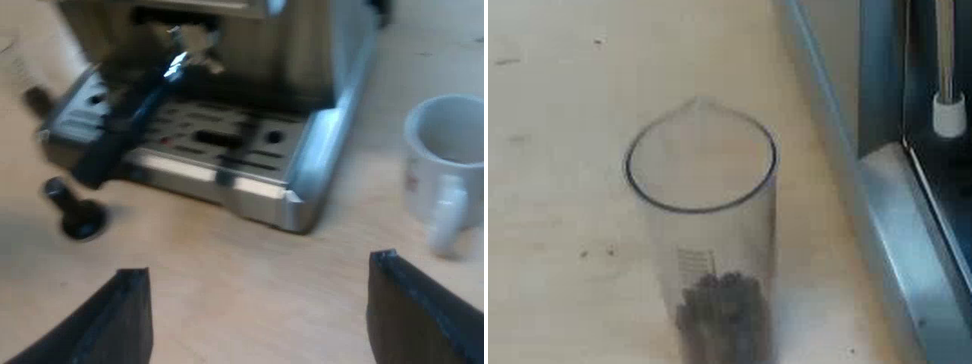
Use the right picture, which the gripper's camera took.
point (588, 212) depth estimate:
0.52 meters
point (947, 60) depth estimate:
0.40 meters
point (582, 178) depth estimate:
0.54 meters
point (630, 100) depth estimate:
0.57 meters
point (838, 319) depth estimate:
0.46 meters
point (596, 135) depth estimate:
0.56 meters
